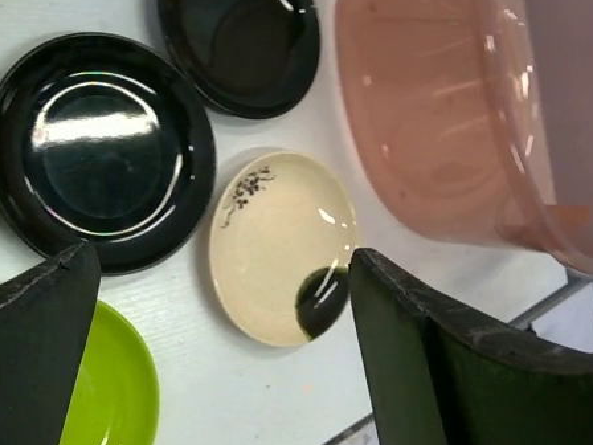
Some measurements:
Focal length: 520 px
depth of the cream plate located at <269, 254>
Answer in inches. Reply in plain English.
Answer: The estimated depth of the cream plate located at <269, 254> from the camera is 16.3 inches.
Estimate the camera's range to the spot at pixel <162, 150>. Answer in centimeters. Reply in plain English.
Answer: The camera is separated from the spot at pixel <162, 150> by 34.3 centimeters.
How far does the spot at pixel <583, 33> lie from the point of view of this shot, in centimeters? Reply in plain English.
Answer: Measured from the camera, the spot at pixel <583, 33> is 65.4 centimeters away.
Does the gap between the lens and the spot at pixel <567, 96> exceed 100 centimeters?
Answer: No
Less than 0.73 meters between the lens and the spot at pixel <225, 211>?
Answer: Yes
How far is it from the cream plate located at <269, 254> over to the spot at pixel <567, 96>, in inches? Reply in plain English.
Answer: A straight line from the cream plate located at <269, 254> to the spot at pixel <567, 96> would be 19.0 inches long.
